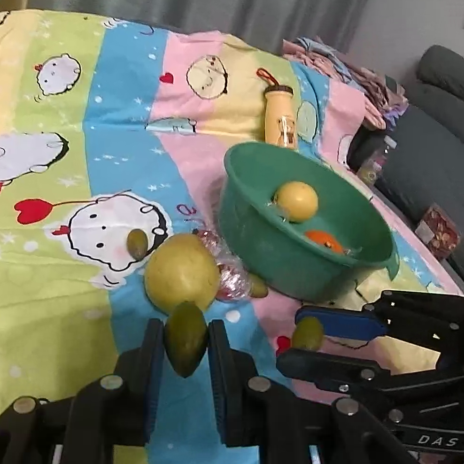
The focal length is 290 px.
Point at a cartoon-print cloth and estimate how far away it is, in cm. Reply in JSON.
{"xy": [0, 277], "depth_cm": 19.3}
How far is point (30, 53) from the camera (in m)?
0.333
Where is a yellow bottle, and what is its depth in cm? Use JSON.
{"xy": [279, 118], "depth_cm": 51.1}
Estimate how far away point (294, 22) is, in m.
0.870
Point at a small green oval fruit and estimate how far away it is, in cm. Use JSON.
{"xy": [185, 348], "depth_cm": 10.7}
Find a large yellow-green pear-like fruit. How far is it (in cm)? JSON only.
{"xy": [181, 277], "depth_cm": 18.9}
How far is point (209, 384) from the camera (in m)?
0.182
